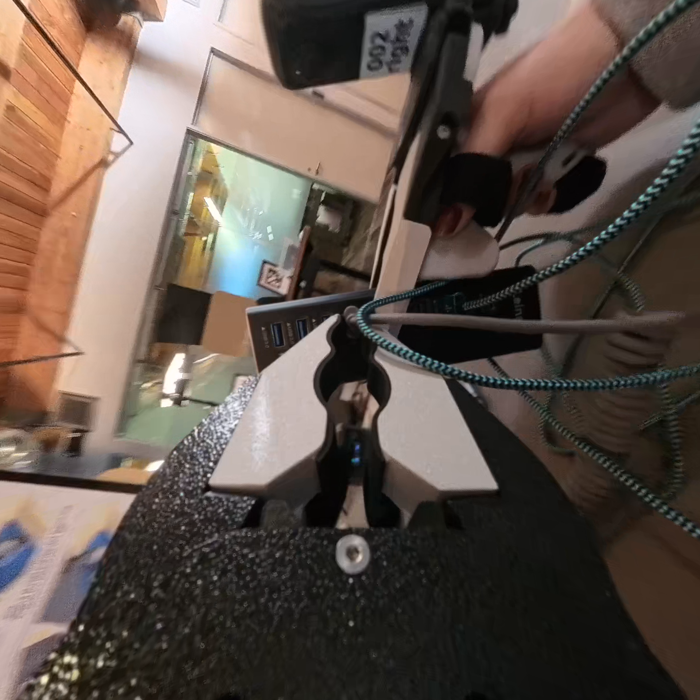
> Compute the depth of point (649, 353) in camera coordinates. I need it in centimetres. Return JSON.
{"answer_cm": 12.7}
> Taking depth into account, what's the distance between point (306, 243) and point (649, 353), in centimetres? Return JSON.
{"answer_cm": 168.9}
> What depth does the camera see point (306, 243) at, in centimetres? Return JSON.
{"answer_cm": 166.0}
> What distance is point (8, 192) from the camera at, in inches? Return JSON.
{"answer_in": 103.4}
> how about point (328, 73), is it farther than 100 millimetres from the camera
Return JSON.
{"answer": true}
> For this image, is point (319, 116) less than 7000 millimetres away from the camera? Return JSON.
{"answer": true}
